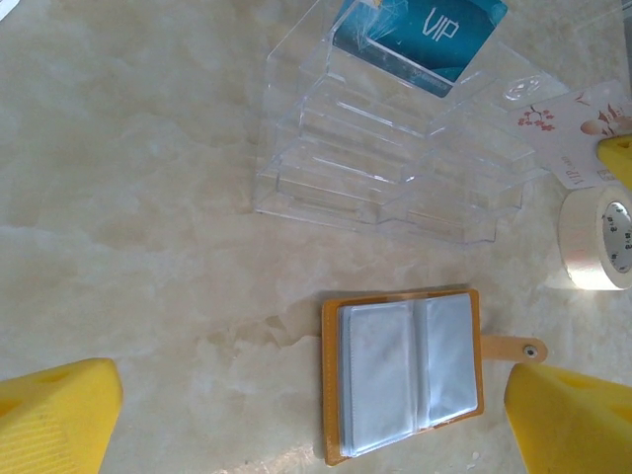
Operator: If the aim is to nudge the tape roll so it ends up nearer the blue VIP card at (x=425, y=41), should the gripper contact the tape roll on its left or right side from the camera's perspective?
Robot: right
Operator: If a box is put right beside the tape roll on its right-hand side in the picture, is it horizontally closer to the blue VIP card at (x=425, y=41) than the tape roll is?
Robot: no
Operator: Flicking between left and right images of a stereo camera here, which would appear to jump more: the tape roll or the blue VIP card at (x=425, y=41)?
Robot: the blue VIP card
